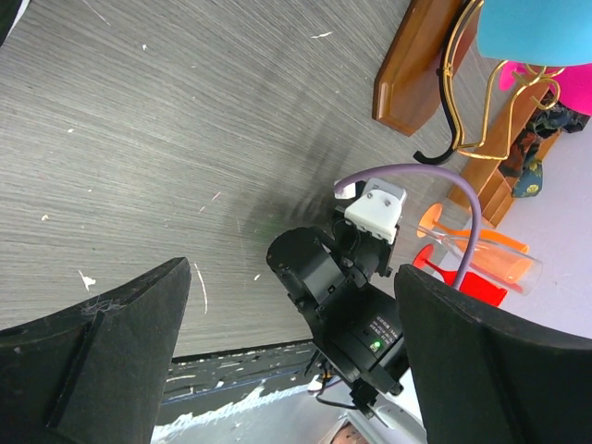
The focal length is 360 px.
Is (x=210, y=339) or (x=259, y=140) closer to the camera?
(x=259, y=140)

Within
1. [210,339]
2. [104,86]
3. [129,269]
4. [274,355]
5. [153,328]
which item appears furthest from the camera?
[274,355]

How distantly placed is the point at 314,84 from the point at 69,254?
257 millimetres

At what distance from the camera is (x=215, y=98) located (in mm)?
288

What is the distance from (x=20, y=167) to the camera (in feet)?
0.744

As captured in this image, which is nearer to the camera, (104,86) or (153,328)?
(153,328)

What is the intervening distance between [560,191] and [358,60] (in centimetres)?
69.0

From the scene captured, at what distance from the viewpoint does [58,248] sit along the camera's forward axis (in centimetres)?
26.7

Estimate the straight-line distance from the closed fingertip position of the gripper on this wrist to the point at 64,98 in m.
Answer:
0.186

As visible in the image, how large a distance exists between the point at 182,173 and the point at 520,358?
0.923 ft

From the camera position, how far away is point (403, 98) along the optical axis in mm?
422

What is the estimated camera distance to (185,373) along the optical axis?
17.36 inches

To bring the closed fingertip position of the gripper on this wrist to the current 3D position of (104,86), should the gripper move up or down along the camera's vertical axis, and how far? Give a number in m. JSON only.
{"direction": "up", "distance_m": 0.106}

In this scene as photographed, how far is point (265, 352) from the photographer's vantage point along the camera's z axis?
54.1cm

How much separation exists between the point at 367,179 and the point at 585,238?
67.0cm

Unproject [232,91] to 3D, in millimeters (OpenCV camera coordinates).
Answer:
(-52, -108, 295)

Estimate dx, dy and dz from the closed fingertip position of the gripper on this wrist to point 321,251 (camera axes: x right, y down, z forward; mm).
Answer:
(26, 9, 186)

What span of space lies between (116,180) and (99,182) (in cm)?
1.2

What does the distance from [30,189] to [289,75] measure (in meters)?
0.221

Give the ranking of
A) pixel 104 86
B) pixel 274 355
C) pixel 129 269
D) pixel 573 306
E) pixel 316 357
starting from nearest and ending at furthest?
1. pixel 104 86
2. pixel 129 269
3. pixel 274 355
4. pixel 316 357
5. pixel 573 306

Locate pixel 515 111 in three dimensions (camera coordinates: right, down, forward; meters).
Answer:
(0.392, -0.200, 0.640)

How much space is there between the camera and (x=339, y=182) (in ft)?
1.214

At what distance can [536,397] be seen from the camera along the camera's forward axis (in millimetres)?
62

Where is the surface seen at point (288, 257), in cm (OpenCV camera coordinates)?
(-0.7, 3.2, 34.1)

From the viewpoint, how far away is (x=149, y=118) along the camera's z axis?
26.3 cm

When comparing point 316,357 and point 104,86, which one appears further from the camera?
point 316,357

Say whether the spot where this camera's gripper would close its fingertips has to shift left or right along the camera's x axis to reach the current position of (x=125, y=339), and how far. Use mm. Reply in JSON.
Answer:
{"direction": "left", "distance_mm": 43}
